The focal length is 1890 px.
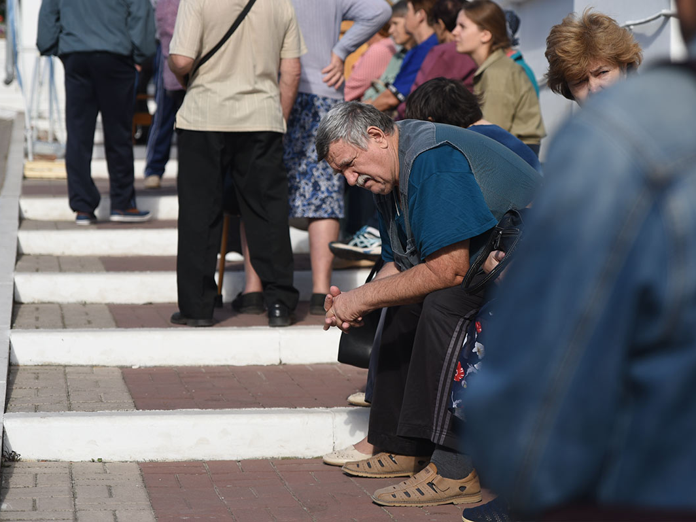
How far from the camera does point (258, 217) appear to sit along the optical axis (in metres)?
10.7

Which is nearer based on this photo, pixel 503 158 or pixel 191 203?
pixel 503 158

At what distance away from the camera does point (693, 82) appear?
210 cm

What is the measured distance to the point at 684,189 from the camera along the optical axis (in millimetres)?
2029

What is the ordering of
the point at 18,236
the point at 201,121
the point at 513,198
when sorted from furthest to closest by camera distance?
the point at 18,236 → the point at 201,121 → the point at 513,198

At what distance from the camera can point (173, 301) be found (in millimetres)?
12056

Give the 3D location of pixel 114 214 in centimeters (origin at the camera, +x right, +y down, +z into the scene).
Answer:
(-182, -36, 1474)

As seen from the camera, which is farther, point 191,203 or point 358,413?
point 191,203

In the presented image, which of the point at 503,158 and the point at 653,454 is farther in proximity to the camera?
the point at 503,158

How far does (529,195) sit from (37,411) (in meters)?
2.42

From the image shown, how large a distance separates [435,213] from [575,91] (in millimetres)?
1111

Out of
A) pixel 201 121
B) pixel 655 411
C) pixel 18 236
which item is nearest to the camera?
pixel 655 411

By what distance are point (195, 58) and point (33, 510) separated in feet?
13.6

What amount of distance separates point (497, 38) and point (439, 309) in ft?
13.9

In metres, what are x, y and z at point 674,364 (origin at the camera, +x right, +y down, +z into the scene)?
(0.37, 0.12, 2.12)

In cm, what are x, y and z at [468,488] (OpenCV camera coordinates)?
(44, 84, 693)

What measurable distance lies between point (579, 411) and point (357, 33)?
30.5 feet

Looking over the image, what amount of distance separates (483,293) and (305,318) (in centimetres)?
456

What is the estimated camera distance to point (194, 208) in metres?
10.3

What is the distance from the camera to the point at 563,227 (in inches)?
82.7

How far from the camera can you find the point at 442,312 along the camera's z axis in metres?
6.67

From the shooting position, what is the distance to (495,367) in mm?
2270

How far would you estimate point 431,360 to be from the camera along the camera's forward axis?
673cm
